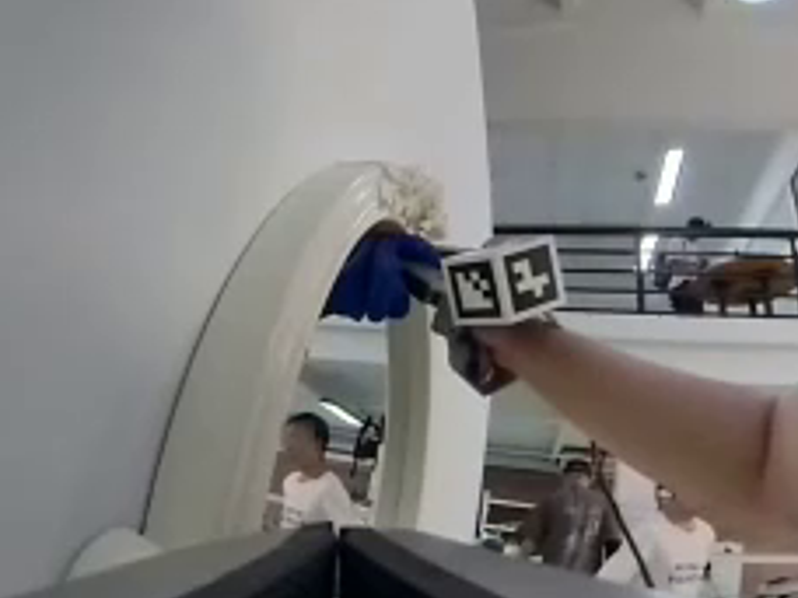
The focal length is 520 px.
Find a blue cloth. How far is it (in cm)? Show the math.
Location: (369, 292)
Endpoints: (356, 315), (411, 234)
Apparent size = √((411 - 356)² + (315 - 234)²) = 98 px
True size ≈ 11.1 cm
Distance = focal length × true size / apparent size = 520 × 11.1 / 98 = 58.9 cm
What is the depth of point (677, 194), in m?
5.871
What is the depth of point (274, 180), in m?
0.394
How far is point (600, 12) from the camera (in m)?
4.964
